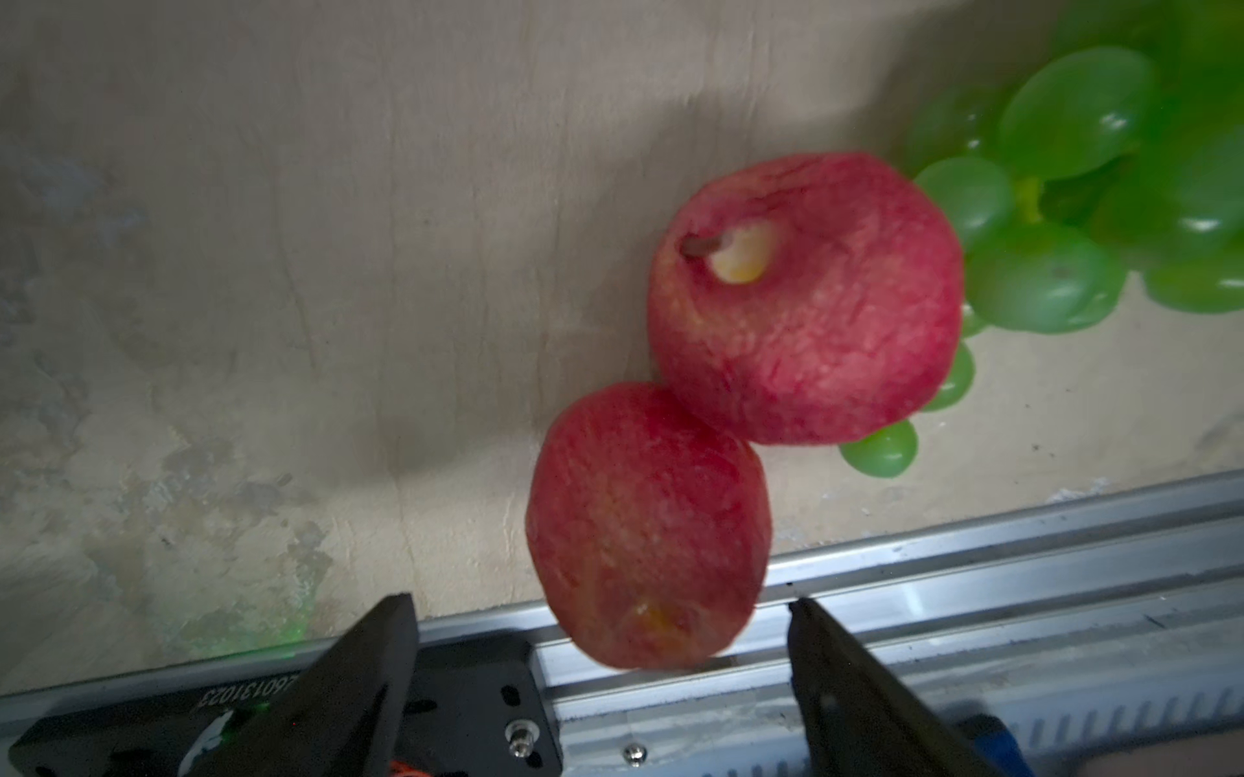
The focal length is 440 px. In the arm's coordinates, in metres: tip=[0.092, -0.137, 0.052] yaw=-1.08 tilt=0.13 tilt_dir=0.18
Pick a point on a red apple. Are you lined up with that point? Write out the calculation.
Red apple: at (646, 531)
Spot straight below the gripper: (593, 626)
Offset right in the picture: about 0.009 m
Offset up in the picture: about 0.026 m
Picture right, in the arm's axes = (cos(yaw), sin(yaw)) = (cos(-1.08), sin(-1.08)) = (0.471, -0.882)
Picture up, in the arm's axes = (-sin(yaw), cos(yaw)) = (0.882, 0.471)
Move = offset right * picture right + offset up * picture up = 0.009 * (0.471, -0.882) + 0.026 * (0.882, 0.471) = (0.027, 0.004) m
Target = tip + move = (0.092, -0.137) + (0.027, 0.004) = (0.119, -0.133) m
Length of the move = sqrt(0.027^2 + 0.004^2) = 0.027 m
Lined up (within 0.02 m)? 0.027 >= 0.02, so no
